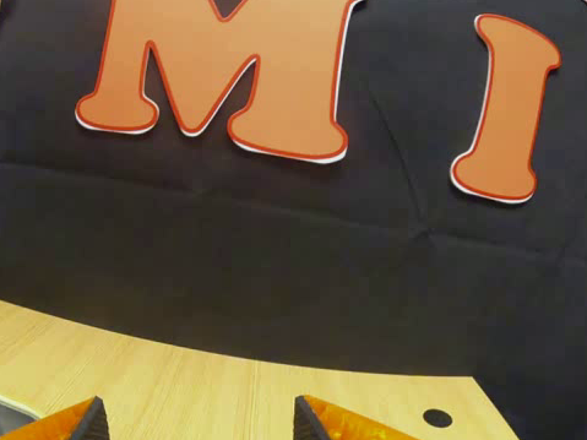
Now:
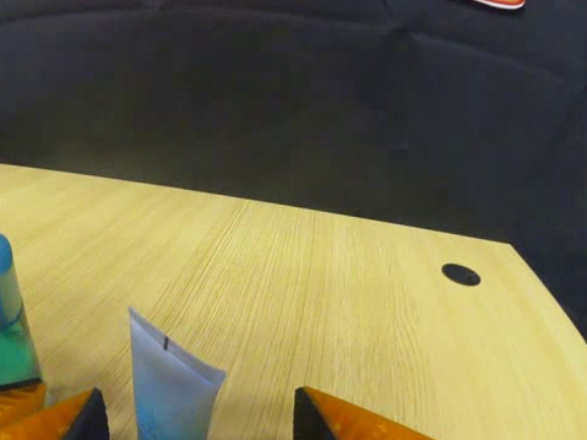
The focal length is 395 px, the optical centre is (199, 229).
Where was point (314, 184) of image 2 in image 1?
[320, 351]
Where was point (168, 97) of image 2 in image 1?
[197, 276]
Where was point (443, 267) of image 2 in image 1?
[423, 414]
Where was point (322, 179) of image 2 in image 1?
[328, 348]
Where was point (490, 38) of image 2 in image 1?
[495, 231]
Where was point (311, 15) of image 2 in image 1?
[350, 216]
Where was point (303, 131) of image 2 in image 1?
[319, 313]
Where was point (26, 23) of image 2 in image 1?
[42, 170]
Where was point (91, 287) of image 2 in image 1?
out of view
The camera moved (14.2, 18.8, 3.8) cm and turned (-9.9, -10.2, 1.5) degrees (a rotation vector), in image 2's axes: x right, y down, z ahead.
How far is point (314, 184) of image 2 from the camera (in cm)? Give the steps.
In image 1: (320, 351)
Lens distortion: too large to triangulate
Depth ≈ 53.6 cm
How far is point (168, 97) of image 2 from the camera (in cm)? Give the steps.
In image 1: (197, 276)
Lens distortion: too large to triangulate
Depth ≈ 52.6 cm
